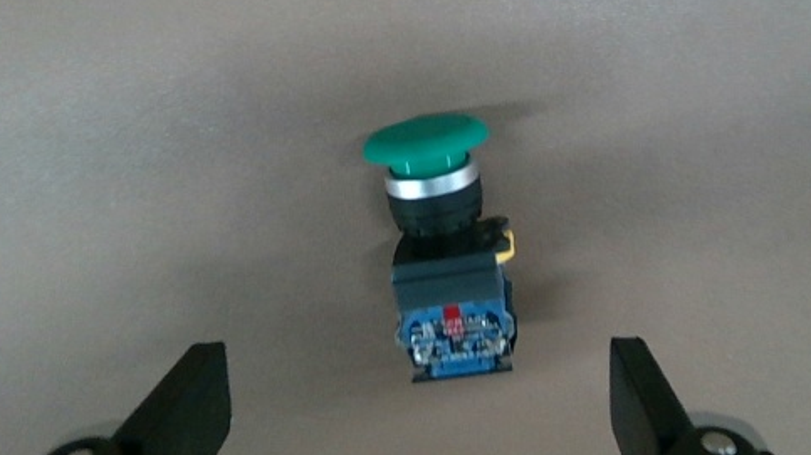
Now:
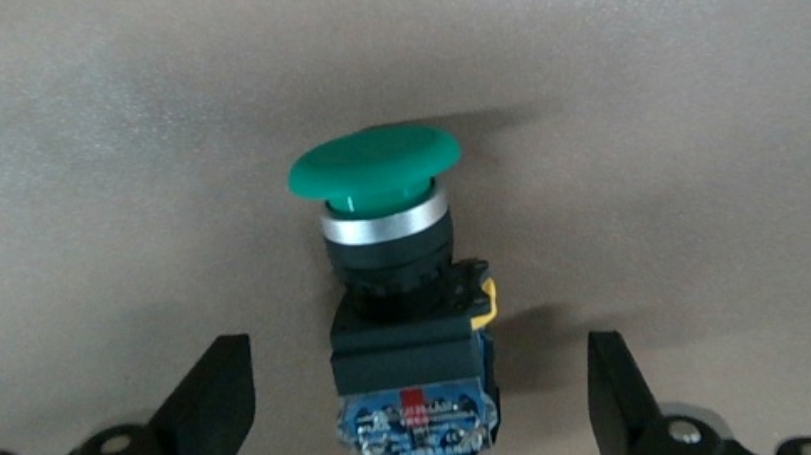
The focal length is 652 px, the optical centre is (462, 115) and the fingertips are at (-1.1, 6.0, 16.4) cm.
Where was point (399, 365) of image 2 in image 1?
[442, 289]
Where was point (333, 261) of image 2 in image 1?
[393, 211]
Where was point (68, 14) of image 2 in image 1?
[179, 29]
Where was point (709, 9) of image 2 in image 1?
[675, 27]
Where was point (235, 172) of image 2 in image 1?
[315, 149]
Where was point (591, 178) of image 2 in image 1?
[587, 156]
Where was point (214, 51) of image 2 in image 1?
[301, 58]
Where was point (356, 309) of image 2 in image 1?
[410, 248]
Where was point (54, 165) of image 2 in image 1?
[178, 144]
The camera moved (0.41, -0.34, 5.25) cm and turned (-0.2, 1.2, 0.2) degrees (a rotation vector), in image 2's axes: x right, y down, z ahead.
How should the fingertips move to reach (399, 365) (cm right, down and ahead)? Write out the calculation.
Same point in image 1: (442, 289)
Lens distortion: small
Corrected for the turn = (442, 289) rotated by (0.2, -1.2, -0.2) degrees = (429, 287)
Disparity in y = 287 - 365 = -78 px
Pixels from centre = 287 - 115 = 172 px
Depth = (focal length * move down - pixels from centre * move ahead) / disparity = (652 * (-0.34) - 172 * 5.25) / (-78) = (-221.68 - 903) / (-78) = -1124.68 / (-78) = 14.4 cm
Right of the camera = (x - centre x) * depth / focal length = (399 - 462) * 14.4 / 652 = -1.4 cm
Down from the camera = (y - centre y) * depth / focal length = (365 - 115) * 14.4 / 652 = 5.5 cm
Offset = (right, down, depth) - fingertips = (-1.4, 5.5, 14.4) - (-1.1, 6.0, 16.4) = (-0.3, -0.5, -2.0) cm
Between the fingers? yes
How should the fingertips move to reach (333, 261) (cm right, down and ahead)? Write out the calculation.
Same point in image 1: (393, 211)
Lens distortion: small
Corrected for the turn = (393, 211) rotated by (0.2, -1.2, -0.2) degrees = (380, 209)
Disparity in y = 209 - 261 = -52 px
Pixels from centre = 209 - 115 = 94 px
Depth = (focal length * move down - pixels from centre * move ahead) / disparity = (652 * (-0.34) - 94 * 5.25) / (-52) = (-221.68 - 493.5) / (-52) = -715.18 / (-52) = 13.8 cm
Right of the camera = (x - centre x) * depth / focal length = (333 - 462) * 13.8 / 652 = -2.7 cm
Down from the camera = (y - centre y) * depth / focal length = (261 - 115) * 13.8 / 652 = 3.1 cm
Offset = (right, down, depth) - fingertips = (-2.7, 3.1, 13.8) - (-1.1, 6.0, 16.4) = (-1.6, -2.9, -2.6) cm
Between the fingers? no
